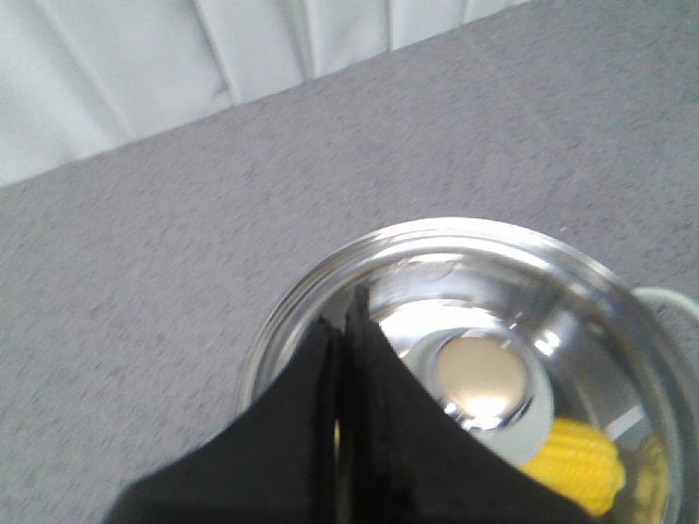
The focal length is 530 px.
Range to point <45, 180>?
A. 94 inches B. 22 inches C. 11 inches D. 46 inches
B.
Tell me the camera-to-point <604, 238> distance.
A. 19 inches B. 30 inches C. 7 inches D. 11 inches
A.
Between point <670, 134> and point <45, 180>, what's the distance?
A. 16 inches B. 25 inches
B.
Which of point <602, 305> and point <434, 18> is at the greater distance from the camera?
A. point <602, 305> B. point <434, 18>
B.
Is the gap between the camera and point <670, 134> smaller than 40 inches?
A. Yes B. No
A.
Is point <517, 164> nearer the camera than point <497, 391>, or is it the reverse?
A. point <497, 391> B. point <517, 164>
A.
